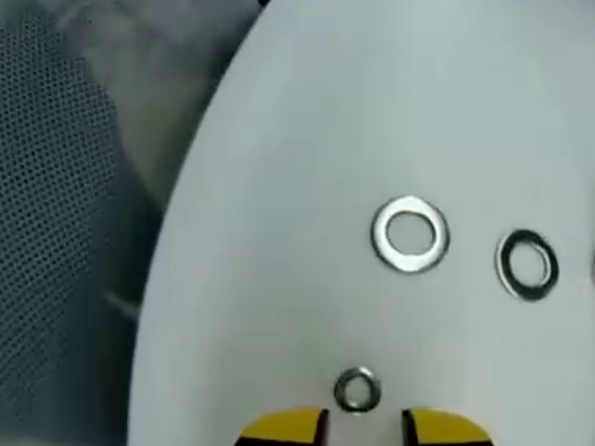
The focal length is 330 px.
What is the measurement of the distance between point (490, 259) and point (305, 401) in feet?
0.341

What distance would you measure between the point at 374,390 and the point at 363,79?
170 mm

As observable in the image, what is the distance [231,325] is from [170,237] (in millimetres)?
57

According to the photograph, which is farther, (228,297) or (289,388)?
(228,297)

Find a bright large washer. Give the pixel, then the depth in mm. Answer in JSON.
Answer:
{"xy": [408, 234], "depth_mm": 144}

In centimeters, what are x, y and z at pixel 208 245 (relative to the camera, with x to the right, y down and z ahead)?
(-4.4, 1.0, 15.8)

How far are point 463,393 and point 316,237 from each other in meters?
0.095

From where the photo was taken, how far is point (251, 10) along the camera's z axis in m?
0.243

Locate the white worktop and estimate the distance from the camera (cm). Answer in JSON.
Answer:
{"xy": [500, 55], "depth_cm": 18.8}

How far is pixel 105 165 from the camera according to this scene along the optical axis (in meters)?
0.157

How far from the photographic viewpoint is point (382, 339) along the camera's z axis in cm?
12.8

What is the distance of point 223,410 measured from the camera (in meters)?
0.126

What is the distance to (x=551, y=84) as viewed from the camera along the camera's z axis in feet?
0.567

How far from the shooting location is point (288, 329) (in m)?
0.136

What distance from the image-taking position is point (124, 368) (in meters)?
0.151

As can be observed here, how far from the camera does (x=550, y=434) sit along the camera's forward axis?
94 millimetres

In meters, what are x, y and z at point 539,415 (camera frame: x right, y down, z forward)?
(0.105, 0.084, 0.100)

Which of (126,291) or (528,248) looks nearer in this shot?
(528,248)

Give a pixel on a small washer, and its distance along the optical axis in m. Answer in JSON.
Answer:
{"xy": [357, 390], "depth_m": 0.121}

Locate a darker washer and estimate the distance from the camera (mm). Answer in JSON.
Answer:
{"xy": [529, 263], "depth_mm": 129}
